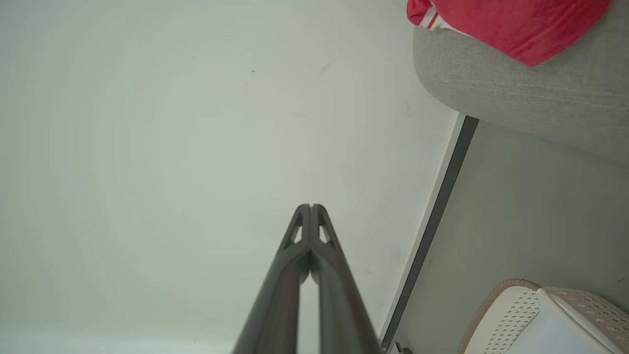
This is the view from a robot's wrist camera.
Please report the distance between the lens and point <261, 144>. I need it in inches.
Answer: 24.9 inches.
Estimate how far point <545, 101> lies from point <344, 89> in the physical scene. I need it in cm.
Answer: 46.4 centimetres.
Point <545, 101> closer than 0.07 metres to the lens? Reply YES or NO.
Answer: NO.
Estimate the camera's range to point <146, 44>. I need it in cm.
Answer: 51.8 centimetres.
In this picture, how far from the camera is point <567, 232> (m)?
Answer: 0.418 metres.
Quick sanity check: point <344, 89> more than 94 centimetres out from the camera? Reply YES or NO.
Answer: NO.
